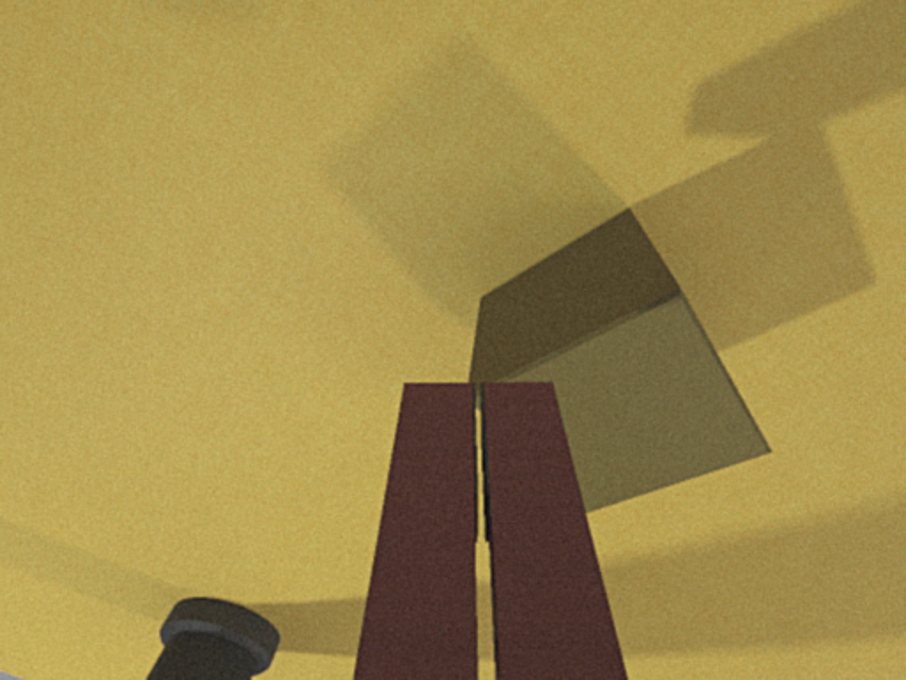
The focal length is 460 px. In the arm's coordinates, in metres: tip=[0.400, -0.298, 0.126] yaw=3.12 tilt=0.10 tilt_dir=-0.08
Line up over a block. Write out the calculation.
Block: at (618, 365)
Going straight down, the gripper lands at: (496, 240)
Offset right in the picture ≈ 0.034 m
Offset up in the picture ≈ -0.008 m
Picture right, in the arm's axes = (cos(yaw), sin(yaw)) = (cos(3.12), sin(3.12)) = (-1.000, 0.022)
Picture up, in the arm's axes = (-sin(yaw), cos(yaw)) = (-0.022, -1.000)
Move = offset right × picture right + offset up × picture up = 0.034 × (-1.000, 0.022) + (-0.008) × (-0.022, -1.000) = (-0.034, 0.009) m
Target = tip + move = (0.400, -0.298) + (-0.034, 0.009) = (0.366, -0.289) m
Length of the move = √((-0.034)² + 0.009²) = 0.035 m
Already lined up (within 0.02 m)? 0.035 ≥ 0.02, so no
